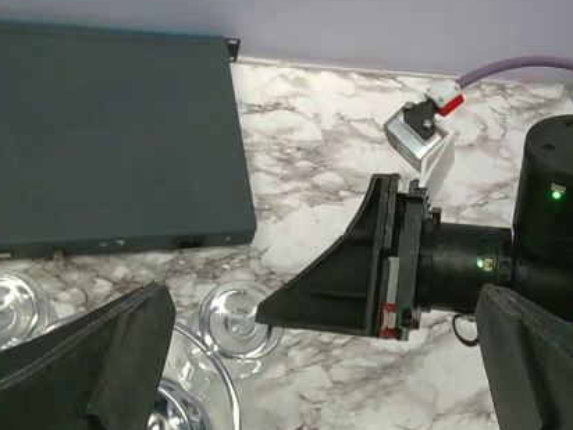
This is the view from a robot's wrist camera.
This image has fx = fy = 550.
The spot at pixel [296, 386] vs the spot at pixel [462, 302]: is the first one farther from the camera? Yes or no?
Answer:
Yes
Tell me how far into the scene the spot at pixel [95, 400] sits, measured from the camera. Report lengths in m. Tell me briefly.
Answer:
Close to 0.111 m.
How much distance separates the camera from the spot at pixel [60, 187] (m)? Tell me briefly.
Answer:
Depth: 0.587 m.
From where this photo was taken, how far away is the spot at pixel [415, 379] (m)? Answer in a sentence.
Answer:
It's 0.617 m away.
What's the depth to the spot at pixel [512, 341] (m)? Answer in a sentence.
Answer:
The depth is 0.119 m.
From the camera, how far is the spot at pixel [362, 82] (m)? Tell me briefly.
Answer:
Looks like 0.824 m.
